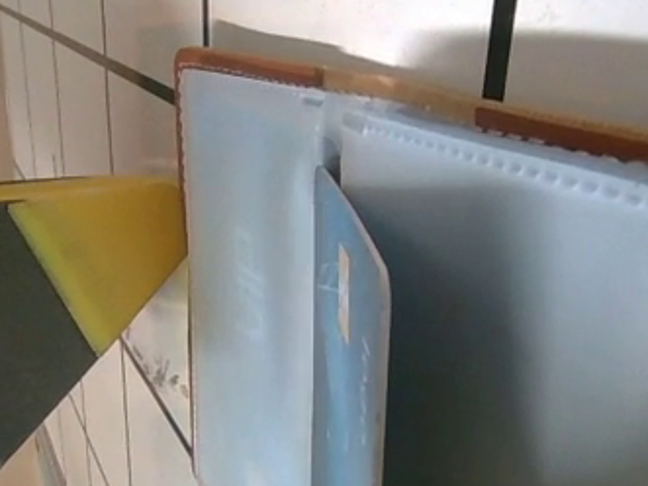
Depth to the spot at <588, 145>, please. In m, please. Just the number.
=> 0.073
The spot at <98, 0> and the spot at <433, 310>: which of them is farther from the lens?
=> spot at <98, 0>
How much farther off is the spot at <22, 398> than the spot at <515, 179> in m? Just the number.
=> 0.083
